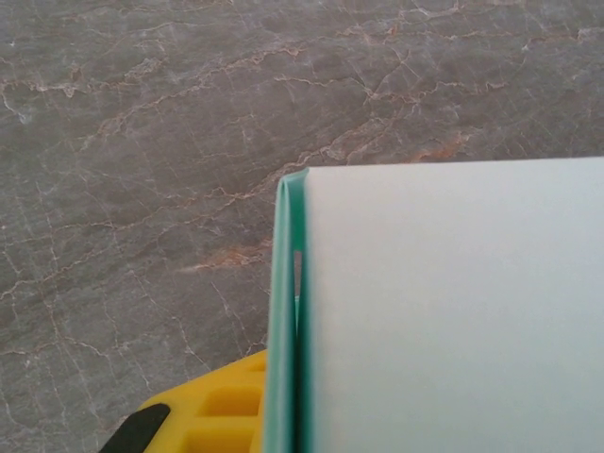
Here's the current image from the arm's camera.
**Question:** What is the distance between the camera and the surface at 184,200?
**Answer:** 0.186 meters

**Question:** What's the distance to the surface at 50,218 from the camera position?
**Answer:** 0.174 meters

**Question:** what is distance of the surface at 149,266 to the camera
**Answer:** 0.174 meters

**Question:** how far is it the surface at 571,106 to the surface at 253,235
**Answer:** 0.227 meters

**Question:** How far away does the surface at 571,106 sit from the point where this was shot?
**Answer:** 0.243 meters

**Question:** Are the camera and the surface at 270,232 separated by more than 0.1 meters?
**Answer:** yes

**Question:** What's the additional depth of the surface at 194,34 compared with the surface at 253,235?
**Answer:** 0.030 meters

